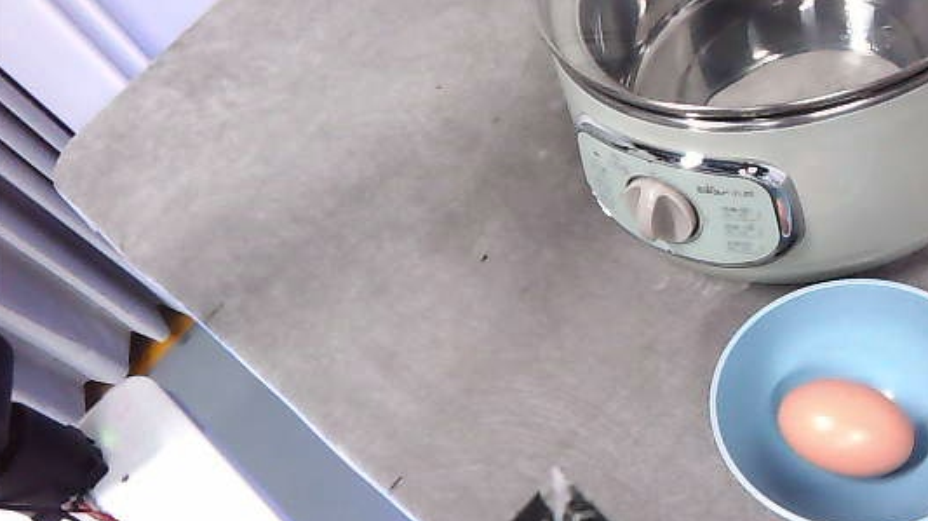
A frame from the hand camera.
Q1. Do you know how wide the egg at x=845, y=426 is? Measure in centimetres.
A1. Around 4.2 cm

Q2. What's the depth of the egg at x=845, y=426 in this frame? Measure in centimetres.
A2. Around 34.9 cm

